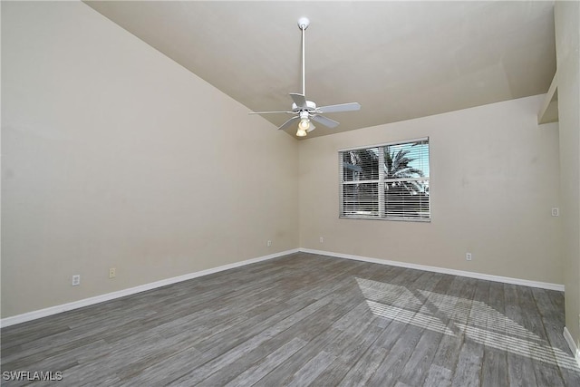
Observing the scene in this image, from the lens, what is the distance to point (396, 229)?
4.76 meters

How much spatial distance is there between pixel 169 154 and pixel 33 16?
193 centimetres

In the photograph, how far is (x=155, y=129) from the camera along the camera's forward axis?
368 centimetres

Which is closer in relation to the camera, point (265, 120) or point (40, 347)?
point (40, 347)

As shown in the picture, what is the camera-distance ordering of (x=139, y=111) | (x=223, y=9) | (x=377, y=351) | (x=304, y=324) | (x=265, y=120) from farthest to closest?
1. (x=265, y=120)
2. (x=139, y=111)
3. (x=223, y=9)
4. (x=304, y=324)
5. (x=377, y=351)

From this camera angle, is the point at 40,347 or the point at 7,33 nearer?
the point at 40,347

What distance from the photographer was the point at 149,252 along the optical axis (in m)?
3.59

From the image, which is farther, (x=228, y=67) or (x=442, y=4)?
(x=228, y=67)

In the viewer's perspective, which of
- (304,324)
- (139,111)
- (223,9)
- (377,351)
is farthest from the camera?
(139,111)

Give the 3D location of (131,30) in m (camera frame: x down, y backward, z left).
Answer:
(-2.15, -3.37, 2.08)

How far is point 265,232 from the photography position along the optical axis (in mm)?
5332

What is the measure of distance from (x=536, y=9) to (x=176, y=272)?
205 inches

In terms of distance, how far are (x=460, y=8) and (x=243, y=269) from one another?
14.9 feet

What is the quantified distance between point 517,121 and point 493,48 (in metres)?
1.40

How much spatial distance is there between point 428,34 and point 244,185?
3563 millimetres

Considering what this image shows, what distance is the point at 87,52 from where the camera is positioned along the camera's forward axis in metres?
3.07

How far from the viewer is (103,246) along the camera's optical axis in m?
3.17

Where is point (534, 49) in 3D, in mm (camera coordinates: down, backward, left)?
(-1591, -2828, -2697)

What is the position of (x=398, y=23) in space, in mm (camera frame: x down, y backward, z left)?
(-1854, -2787, -1179)

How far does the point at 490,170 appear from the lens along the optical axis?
3.87 metres

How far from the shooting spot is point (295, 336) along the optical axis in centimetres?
229

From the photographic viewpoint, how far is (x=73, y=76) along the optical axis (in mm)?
2973

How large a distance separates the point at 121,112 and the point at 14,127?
1028 millimetres
